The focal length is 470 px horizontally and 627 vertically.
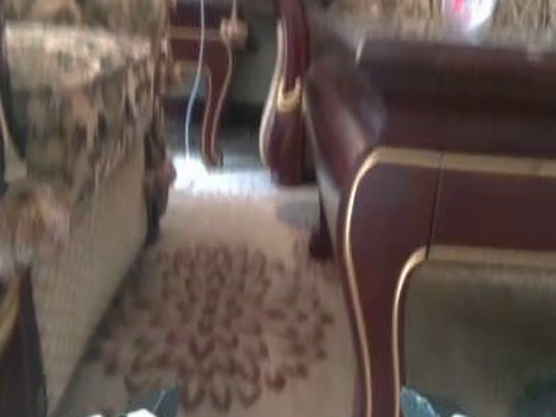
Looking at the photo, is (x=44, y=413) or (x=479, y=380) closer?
(x=44, y=413)

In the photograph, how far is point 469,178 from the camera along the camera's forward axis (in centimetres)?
58.1

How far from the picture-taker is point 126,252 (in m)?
1.075

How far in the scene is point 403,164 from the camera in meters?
0.574

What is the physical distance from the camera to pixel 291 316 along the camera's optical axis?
43.77 inches

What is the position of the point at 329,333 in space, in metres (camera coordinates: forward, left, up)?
(1.065, -0.115, -0.214)

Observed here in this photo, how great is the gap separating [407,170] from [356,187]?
62mm

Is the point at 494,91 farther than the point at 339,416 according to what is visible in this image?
No

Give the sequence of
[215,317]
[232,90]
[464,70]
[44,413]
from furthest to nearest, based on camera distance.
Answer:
[232,90], [215,317], [44,413], [464,70]

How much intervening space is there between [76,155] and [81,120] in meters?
0.038

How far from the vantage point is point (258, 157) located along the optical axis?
2051 mm

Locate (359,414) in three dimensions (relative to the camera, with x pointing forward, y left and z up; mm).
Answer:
(678, -118, -226)

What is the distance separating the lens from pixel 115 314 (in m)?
1.054

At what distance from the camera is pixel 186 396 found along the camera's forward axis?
87.5 cm

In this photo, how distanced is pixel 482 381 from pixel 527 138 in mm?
532

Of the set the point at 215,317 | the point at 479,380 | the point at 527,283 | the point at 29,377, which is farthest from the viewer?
the point at 527,283

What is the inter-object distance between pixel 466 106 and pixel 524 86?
0.197 feet

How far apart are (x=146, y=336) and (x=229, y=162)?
1.041m

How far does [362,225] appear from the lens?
0.594 metres

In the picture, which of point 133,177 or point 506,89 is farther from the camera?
point 133,177

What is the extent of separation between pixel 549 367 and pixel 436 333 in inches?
9.31

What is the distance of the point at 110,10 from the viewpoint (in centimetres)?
111.7

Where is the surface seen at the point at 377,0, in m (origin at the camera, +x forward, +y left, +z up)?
(2.209, -0.451, 0.712)
